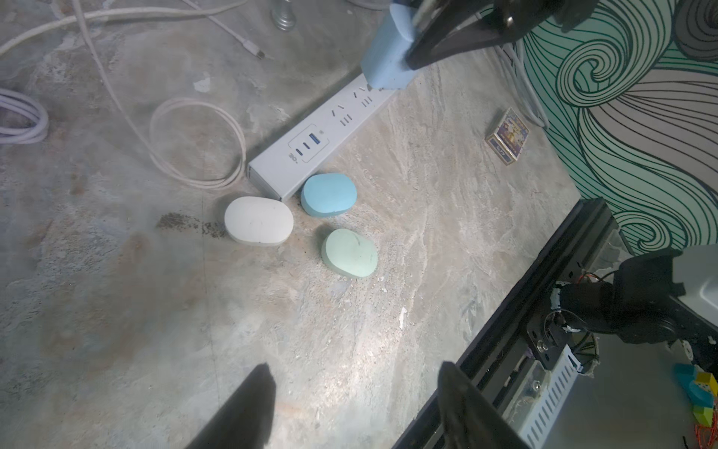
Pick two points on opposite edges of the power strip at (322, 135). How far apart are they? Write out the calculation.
Physical size ≈ 4.3 cm
Opposite edges: (307, 117), (335, 150)
Apparent size = √((335 − 307)² + (150 − 117)²) = 43 px
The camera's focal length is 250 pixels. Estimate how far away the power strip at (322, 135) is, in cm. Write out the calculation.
Depth = focal length × physical size / apparent size = 250 × 4.3 / 43 = 25.0 cm
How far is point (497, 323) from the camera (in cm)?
34.5
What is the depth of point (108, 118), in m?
0.221
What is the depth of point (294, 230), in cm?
26.4
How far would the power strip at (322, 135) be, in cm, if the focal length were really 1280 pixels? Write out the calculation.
Depth = focal length × physical size / apparent size = 1280 × 4.3 / 43 = 128.0 cm
